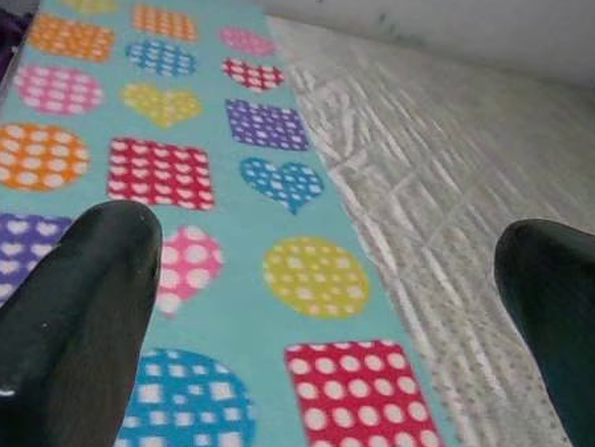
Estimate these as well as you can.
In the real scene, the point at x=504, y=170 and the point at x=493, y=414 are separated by 59.0 centimeters, point to point.
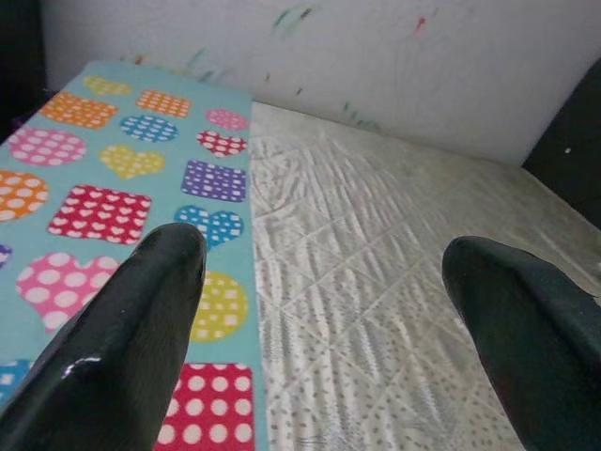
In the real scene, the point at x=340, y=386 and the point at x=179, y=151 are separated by 61.0 centimeters, point to point.
